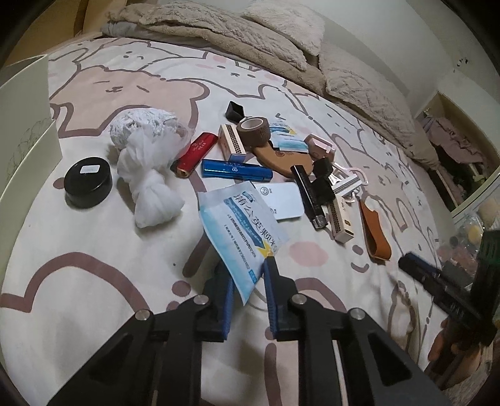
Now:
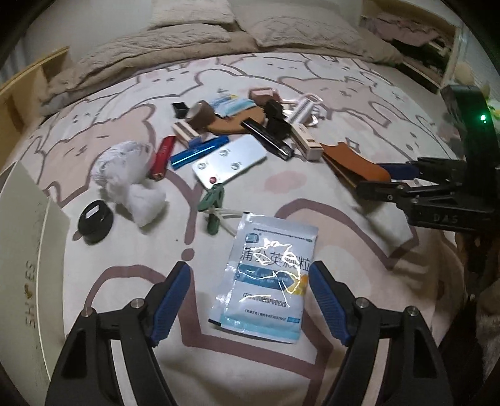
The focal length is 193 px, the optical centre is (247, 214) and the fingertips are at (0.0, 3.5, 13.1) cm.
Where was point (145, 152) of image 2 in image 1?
[179, 135]
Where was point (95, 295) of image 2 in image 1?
[48, 276]
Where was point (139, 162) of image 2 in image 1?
[170, 145]
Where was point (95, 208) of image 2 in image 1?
[95, 167]
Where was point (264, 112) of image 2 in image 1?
[313, 165]
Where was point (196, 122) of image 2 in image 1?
[248, 137]
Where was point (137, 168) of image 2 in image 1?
[166, 152]
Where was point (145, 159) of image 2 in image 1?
[178, 145]
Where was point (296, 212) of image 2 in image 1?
[308, 290]
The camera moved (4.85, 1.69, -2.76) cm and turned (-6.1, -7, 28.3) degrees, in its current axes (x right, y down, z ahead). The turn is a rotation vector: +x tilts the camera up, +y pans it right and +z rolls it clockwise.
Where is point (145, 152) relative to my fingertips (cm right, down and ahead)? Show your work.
Match in image 1: (179, 135)
Lens distortion: too large to triangulate
Depth by eye ≈ 21.9 cm
Right of the camera ≈ -13.6 cm
Down from the camera ≈ -8.2 cm
From the fingertips = (right, down, depth) - fingertips = (-13.6, -8.2, 21.9) - (0.0, 3.5, 13.1) = (-13.6, -11.7, 8.8) cm
Is that point where the fingertips would close? no
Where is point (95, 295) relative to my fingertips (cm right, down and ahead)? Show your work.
Match in image 1: (48, 276)
Lens distortion: too large to triangulate
Depth by eye ≈ 13.0 cm
Right of the camera ≈ -14.8 cm
Down from the camera ≈ 7.9 cm
From the fingertips = (right, down, depth) - fingertips = (-14.8, 7.9, 13.0) - (0.0, 3.5, 13.1) = (-14.8, 4.4, -0.1) cm
Is that point where the fingertips would close? no
